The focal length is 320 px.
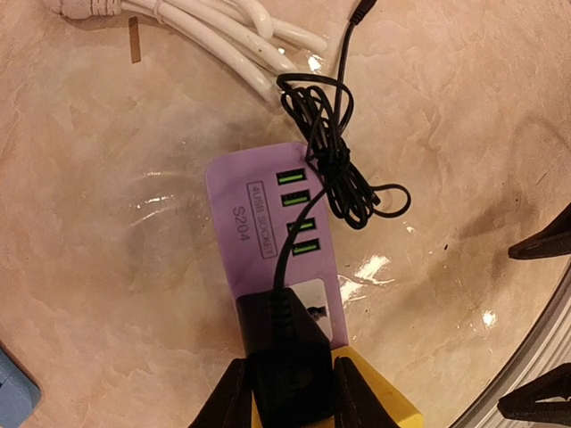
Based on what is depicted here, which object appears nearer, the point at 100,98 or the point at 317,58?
the point at 100,98

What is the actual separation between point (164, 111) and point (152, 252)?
0.241ft

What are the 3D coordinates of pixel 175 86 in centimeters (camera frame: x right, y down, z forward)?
(-5.8, -6.7, 14.9)

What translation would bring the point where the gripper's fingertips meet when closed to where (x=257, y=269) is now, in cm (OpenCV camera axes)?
(-1.4, -2.7, 3.8)

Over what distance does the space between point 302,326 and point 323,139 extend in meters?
0.077

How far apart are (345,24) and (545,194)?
0.734ft

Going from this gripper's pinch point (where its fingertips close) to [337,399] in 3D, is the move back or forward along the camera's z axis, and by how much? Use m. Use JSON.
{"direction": "back", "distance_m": 0.018}

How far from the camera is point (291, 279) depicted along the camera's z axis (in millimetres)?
136

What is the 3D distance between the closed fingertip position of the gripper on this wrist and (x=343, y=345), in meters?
0.059

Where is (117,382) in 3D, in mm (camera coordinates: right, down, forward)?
(-100, 100, 150)

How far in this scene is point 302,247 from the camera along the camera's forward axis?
13.6cm

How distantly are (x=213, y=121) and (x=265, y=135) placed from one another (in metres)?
0.028

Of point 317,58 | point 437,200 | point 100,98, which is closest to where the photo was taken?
point 100,98

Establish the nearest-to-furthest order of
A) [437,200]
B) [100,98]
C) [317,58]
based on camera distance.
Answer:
[100,98]
[317,58]
[437,200]

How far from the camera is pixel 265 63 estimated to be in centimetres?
12.7

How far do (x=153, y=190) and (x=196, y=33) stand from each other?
7.9 centimetres

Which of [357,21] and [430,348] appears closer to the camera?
[357,21]

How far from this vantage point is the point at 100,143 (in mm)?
142

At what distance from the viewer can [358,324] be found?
0.588 feet

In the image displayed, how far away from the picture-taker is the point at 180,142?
0.151 meters

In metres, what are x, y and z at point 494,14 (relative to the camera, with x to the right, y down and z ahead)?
(0.182, -0.175, 0.194)

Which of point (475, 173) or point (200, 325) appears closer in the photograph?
point (200, 325)

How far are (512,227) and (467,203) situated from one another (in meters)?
0.058

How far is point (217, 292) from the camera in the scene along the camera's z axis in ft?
0.526

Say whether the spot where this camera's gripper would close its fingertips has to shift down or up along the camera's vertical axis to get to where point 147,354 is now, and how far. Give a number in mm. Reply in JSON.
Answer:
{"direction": "down", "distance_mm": 28}

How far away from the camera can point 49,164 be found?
136 mm

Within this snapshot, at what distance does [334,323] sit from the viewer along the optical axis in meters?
0.142
